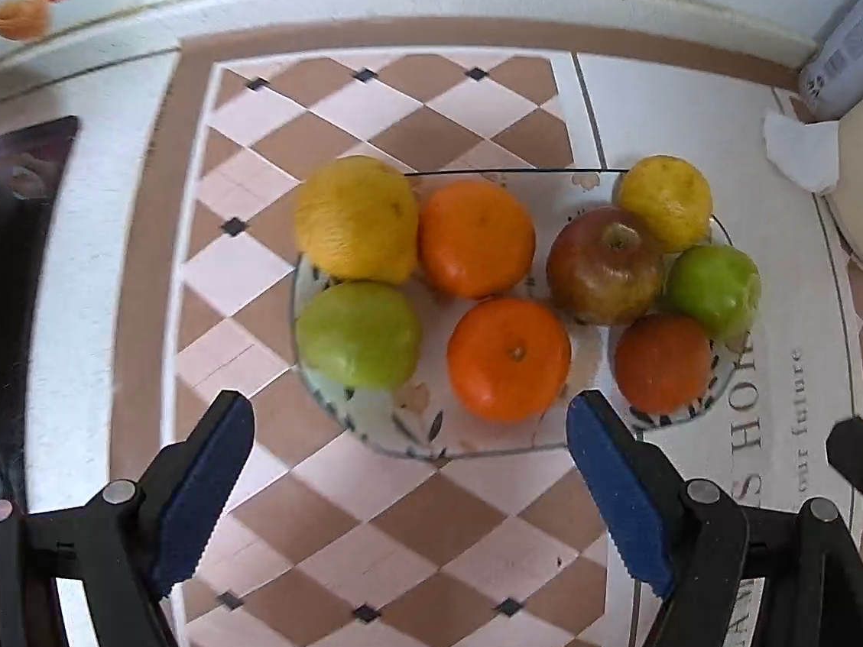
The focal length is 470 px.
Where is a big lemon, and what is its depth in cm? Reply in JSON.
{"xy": [355, 215], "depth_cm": 20.8}
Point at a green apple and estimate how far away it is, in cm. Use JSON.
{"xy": [712, 280], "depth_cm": 21.6}
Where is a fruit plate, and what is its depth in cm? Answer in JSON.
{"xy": [419, 418], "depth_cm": 24.3}
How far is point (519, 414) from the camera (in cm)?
21.5
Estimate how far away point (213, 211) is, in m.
0.297
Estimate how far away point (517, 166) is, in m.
0.305
